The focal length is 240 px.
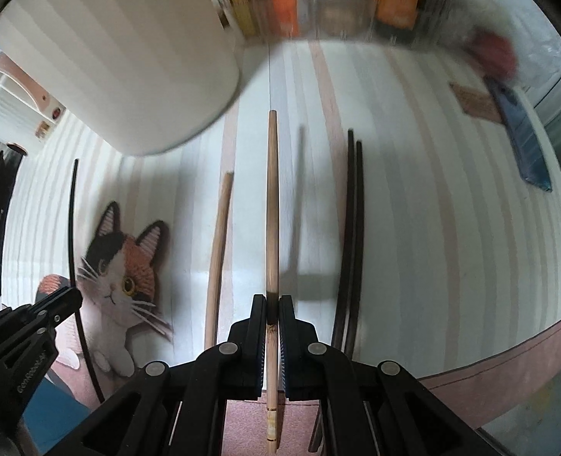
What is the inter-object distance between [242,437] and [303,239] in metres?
0.16

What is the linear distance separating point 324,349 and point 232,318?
9.9 centimetres

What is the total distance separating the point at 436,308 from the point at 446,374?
0.06 metres

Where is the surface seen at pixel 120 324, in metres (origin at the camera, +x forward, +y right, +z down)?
(0.161, -0.140, 0.083)

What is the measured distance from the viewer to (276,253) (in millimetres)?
125

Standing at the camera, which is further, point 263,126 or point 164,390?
point 263,126

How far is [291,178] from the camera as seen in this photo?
17.0cm

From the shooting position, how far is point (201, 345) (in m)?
0.15

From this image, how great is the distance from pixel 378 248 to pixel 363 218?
0.90 inches

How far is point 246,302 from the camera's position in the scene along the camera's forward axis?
15.4cm

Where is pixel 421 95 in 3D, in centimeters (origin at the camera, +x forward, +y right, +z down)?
(17.7, 13.9, -13.3)

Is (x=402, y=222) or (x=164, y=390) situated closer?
(x=164, y=390)

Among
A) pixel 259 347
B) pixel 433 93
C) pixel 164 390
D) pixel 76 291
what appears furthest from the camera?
pixel 433 93

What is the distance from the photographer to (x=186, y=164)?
0.608 ft

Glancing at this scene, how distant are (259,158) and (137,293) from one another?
0.487ft

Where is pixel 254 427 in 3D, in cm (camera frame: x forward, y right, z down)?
(13.0, -1.8, 14.9)

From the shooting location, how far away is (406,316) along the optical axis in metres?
0.14

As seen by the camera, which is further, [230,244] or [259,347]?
[230,244]

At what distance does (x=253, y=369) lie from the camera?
0.06 meters

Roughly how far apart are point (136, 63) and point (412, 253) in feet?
0.73

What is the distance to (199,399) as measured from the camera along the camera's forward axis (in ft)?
0.15

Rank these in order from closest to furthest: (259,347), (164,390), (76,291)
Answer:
(164,390) < (259,347) < (76,291)

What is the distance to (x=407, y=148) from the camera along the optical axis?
165 millimetres
